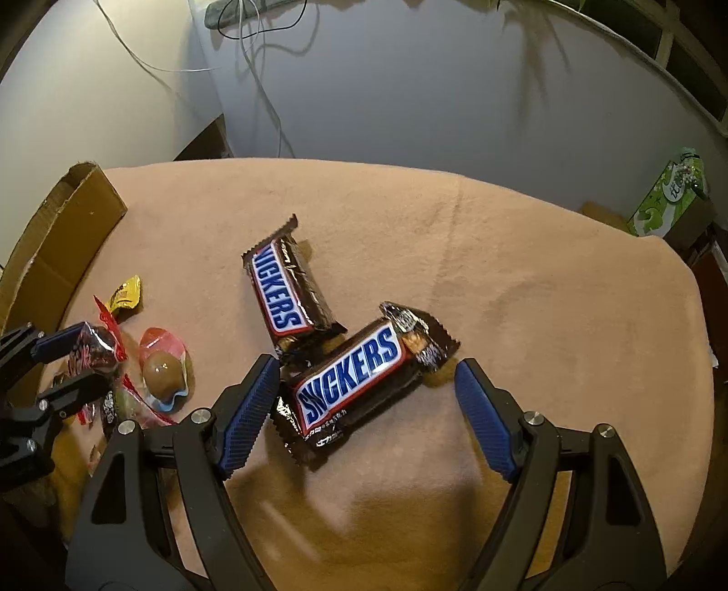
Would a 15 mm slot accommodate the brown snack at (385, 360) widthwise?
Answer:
Nope
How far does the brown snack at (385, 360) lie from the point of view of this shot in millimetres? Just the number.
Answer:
106
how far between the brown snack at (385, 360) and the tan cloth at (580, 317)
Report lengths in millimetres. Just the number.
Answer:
121
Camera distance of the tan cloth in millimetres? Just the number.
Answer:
128
